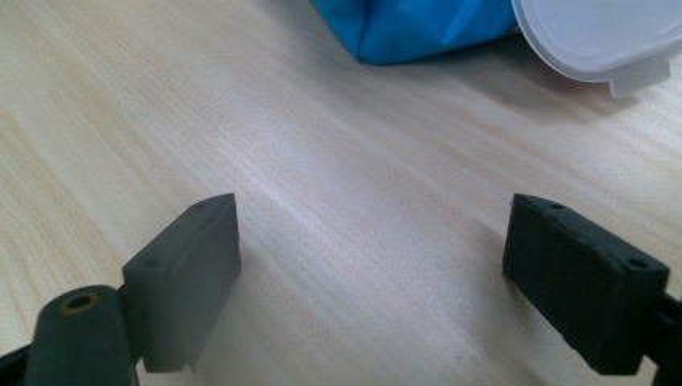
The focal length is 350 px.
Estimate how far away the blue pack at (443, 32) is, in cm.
12.8
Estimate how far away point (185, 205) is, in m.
0.11
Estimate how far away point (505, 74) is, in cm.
14.0
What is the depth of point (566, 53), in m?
0.12
